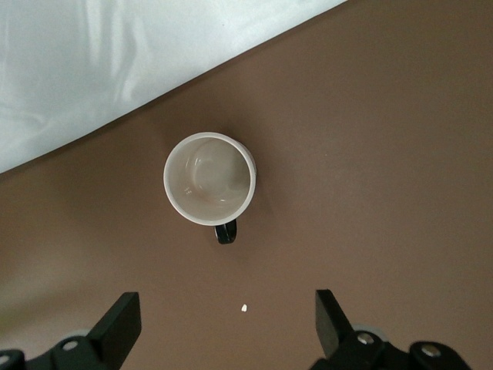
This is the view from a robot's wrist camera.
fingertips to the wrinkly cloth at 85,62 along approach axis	9.5 in.
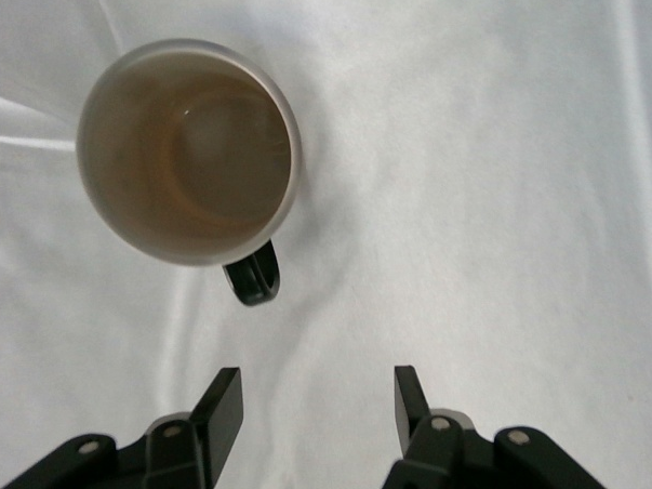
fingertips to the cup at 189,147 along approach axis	3.9 in.
